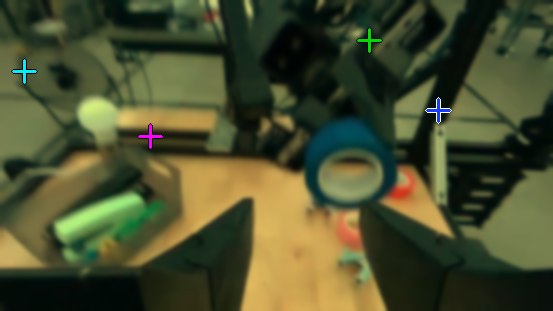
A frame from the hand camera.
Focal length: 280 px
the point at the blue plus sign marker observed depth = 509 mm
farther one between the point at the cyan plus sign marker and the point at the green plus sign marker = The point at the cyan plus sign marker
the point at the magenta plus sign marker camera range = 617 mm
